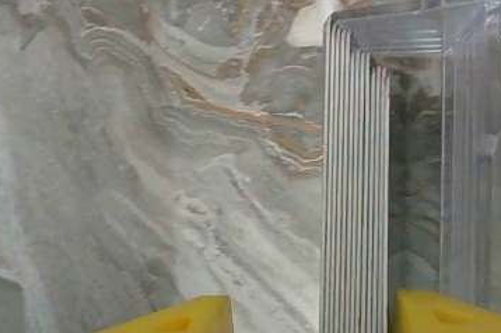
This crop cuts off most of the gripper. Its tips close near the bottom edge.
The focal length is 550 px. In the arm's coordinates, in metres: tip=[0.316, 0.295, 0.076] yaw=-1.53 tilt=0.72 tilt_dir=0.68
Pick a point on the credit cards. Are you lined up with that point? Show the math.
Credit cards: at (354, 223)
Where the gripper would land if lowered straight down: (345, 301)
Gap right in the picture ≈ 0.001 m
Gap up in the picture ≈ 0.015 m
Picture right, in the arm's axes = (cos(yaw), sin(yaw)) = (cos(-1.53), sin(-1.53)) = (0.041, -0.999)
Picture up, in the arm's axes = (-sin(yaw), cos(yaw)) = (0.999, 0.041)
Move = gap right × picture right + gap up × picture up = 0.001 × (0.041, -0.999) + 0.015 × (0.999, 0.041) = (0.015, 0.000) m
Goal = tip + move = (0.316, 0.295) + (0.015, 0.000) = (0.331, 0.295) m
Distance to move = √(0.015² + 0.000²) = 0.015 m
Lined up (within 0.02 m)? 0.015 < 0.02, so yes
